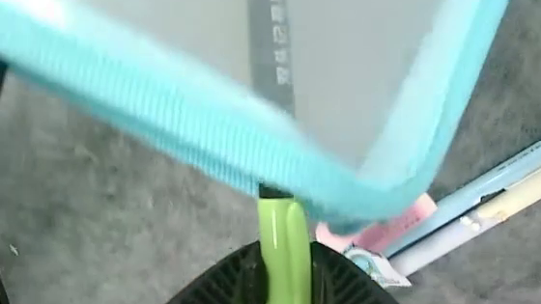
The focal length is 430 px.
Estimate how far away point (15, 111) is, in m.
0.209
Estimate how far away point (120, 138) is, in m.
0.213
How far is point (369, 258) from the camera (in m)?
0.222
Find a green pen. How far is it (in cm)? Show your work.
Location: (285, 275)
Endpoints: (267, 275), (310, 273)
Apparent span = √((310 − 267)² + (275 − 273)²) = 43 px
Real span ≈ 1.2 cm
Distance from the camera = focal length × real span ÷ apparent span = 430 × 1.2 ÷ 43 = 12.0 cm
